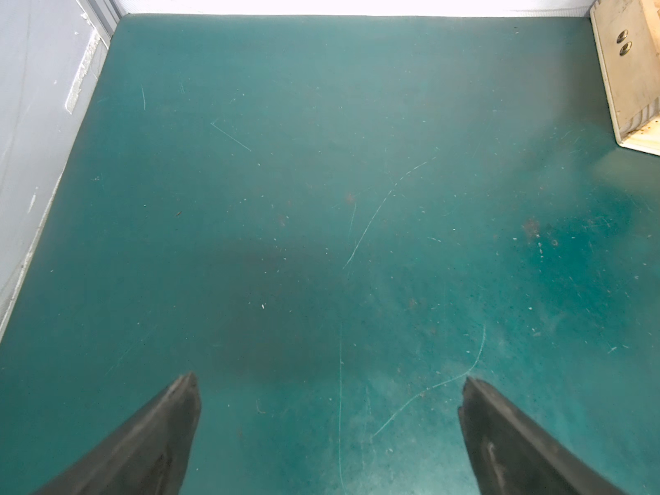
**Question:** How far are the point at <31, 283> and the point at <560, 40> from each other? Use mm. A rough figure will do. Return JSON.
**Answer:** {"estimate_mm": 587}

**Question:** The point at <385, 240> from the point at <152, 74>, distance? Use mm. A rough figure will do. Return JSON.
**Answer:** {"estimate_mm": 300}

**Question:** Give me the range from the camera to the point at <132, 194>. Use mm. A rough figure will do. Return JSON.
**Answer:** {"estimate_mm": 239}

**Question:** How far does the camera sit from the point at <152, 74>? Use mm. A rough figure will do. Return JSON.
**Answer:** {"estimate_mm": 295}

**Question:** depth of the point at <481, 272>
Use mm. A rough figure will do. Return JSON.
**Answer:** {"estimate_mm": 220}

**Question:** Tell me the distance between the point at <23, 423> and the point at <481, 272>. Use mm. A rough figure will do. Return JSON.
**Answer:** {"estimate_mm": 325}

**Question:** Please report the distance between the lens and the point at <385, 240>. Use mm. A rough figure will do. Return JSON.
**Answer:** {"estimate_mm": 228}

